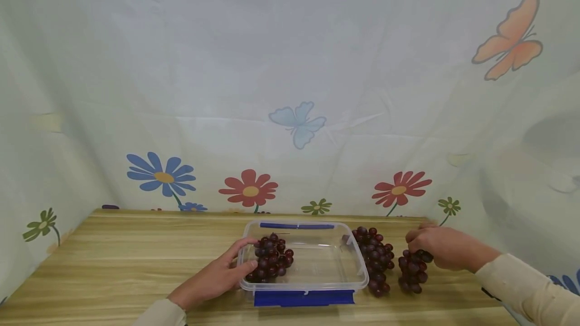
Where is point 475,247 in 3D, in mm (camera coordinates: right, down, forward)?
(303, 155, 374)

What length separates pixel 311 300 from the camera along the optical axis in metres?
0.409

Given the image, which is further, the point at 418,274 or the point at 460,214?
the point at 460,214

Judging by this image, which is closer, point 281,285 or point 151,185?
point 281,285

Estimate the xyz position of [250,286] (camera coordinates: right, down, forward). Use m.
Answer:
(-0.078, 0.237, 0.391)

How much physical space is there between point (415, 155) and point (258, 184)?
41.1cm

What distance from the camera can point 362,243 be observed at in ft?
1.872

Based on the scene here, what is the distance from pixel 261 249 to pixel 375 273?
0.872 feet

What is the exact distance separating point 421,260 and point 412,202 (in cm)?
27.6

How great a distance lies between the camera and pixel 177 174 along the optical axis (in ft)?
1.718

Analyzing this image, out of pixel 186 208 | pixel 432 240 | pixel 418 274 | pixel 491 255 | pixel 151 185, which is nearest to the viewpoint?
pixel 491 255

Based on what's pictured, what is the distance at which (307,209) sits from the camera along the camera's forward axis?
0.678 meters

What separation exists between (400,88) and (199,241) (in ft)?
1.965

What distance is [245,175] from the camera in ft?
1.800

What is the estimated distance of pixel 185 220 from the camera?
606 mm

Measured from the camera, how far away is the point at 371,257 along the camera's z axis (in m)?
0.523

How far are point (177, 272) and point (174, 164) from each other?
0.852 feet

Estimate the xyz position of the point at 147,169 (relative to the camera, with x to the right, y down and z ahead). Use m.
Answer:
(-0.342, 0.013, 0.514)

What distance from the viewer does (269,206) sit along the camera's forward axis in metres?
0.654

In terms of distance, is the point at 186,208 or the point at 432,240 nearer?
the point at 432,240

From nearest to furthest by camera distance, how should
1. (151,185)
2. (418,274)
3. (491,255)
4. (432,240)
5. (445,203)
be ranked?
(491,255), (432,240), (418,274), (151,185), (445,203)

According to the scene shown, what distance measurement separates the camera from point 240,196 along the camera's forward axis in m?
0.594

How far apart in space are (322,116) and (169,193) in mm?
441
